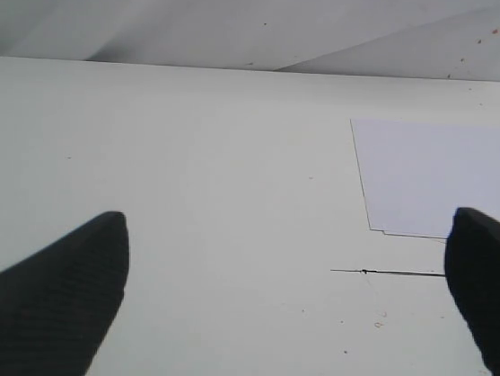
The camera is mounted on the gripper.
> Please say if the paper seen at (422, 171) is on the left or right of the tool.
In the photo, the paper seen at (422, 171) is found to the right of the gripper.
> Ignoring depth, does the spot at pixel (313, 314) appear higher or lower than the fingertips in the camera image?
The spot at pixel (313, 314) is lower in the camera image.
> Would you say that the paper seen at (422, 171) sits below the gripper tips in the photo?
No.
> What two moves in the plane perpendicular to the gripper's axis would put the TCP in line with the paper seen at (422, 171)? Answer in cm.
To line the gripper up with the paper seen at (422, 171) in its own frame, it should move 14.9 cm to the right and 13.2 cm down.
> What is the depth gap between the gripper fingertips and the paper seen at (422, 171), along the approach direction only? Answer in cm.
For the fingertips to be even with the paper seen at (422, 171), the arm must advance 34.5 cm.
